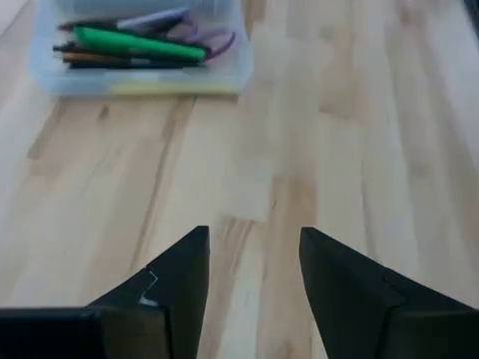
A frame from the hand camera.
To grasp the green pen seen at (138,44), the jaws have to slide left.
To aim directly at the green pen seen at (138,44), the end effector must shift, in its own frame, up.
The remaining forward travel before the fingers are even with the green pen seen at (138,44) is 261 millimetres.
